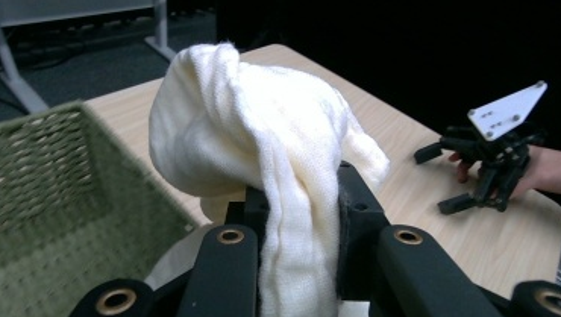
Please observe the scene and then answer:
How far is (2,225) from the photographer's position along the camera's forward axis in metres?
0.293

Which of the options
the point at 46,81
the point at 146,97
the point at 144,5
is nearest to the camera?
the point at 146,97

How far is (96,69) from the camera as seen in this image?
1626 mm

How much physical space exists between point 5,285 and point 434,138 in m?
0.606

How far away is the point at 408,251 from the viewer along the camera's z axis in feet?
0.225

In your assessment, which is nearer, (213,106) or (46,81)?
(213,106)

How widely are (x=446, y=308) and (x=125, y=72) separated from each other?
1.864 meters

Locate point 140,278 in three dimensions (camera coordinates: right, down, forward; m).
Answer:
(-0.128, 0.109, 0.293)

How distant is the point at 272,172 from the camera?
8.6 centimetres

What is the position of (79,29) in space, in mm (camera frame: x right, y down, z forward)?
(-1153, -740, 1851)

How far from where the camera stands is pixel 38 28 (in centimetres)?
167.5

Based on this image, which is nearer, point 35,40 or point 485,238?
point 485,238

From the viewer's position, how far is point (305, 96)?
101 mm

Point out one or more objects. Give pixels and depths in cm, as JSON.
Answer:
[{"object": "cloth", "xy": [252, 134], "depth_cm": 8.7}, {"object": "basket", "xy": [25, 202], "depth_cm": 29.6}]

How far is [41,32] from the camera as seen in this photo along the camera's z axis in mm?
1701

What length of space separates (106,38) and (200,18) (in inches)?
26.91

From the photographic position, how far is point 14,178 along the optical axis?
0.276 m

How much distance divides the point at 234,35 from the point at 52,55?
3.081 ft
